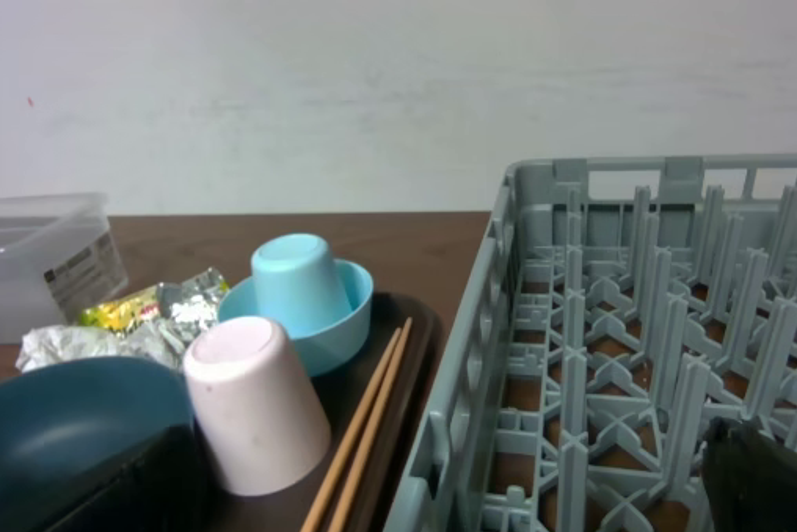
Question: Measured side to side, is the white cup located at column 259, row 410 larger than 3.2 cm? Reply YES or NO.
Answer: YES

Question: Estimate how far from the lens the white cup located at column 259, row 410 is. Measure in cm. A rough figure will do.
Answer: 27

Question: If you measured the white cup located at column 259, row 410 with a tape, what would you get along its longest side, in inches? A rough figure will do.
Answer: 4

